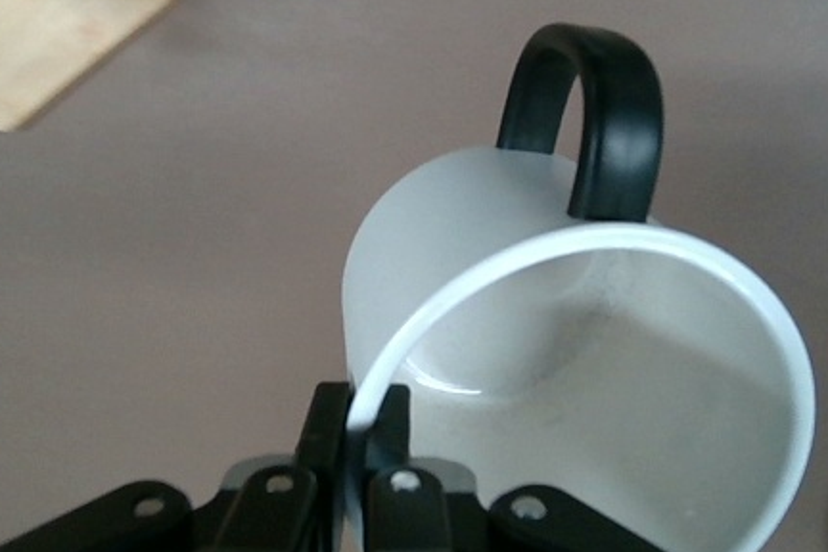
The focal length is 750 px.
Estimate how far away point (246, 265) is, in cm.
50.1
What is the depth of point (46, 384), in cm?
52.9
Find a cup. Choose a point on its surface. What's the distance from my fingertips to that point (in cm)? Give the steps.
Where the fingertips would meet: at (360, 451), depth: about 16.4 cm
Cup: at (585, 349), depth: about 21.3 cm
Ahead = object depth - fingertip depth = 21.3 - 16.4 = 4.9 cm
Right of the fingertips: about 6.2 cm
Down from the fingertips: about -1.1 cm
Distance = sqrt(ahead^2 + right^2 + down^2) = sqrt(4.9^2 + 6.2^2 + (-1.1)^2) = 8.0 cm
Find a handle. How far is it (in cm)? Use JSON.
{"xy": [623, 114], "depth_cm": 12.8}
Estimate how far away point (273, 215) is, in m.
0.494
